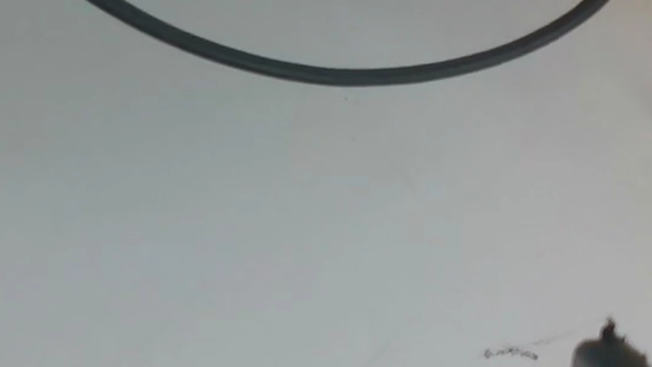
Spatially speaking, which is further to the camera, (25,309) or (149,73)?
(149,73)

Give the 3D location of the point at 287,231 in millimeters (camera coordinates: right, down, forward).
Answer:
(-13, 17, 381)

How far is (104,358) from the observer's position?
371 mm

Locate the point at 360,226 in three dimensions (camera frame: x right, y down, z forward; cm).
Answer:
(1.2, 1.5, 37.9)

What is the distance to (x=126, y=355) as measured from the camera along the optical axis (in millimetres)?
371

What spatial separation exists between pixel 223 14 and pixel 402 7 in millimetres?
69

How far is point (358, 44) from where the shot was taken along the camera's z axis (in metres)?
0.408

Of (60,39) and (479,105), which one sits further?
(60,39)

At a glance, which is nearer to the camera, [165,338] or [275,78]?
[165,338]

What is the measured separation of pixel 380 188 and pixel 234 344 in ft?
0.246

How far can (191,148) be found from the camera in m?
0.399

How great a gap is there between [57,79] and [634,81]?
0.705 feet

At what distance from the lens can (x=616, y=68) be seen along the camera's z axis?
392mm

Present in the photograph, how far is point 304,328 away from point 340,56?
0.105 metres

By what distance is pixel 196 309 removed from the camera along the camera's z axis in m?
0.374

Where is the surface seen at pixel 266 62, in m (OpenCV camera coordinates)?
(-0.022, -0.046, 0.407)

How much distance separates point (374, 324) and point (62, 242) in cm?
11.8

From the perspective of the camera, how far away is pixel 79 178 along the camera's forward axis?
400 mm

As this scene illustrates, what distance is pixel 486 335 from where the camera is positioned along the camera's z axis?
35.9 centimetres

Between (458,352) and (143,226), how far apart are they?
0.120 m

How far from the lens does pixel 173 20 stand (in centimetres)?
42.2
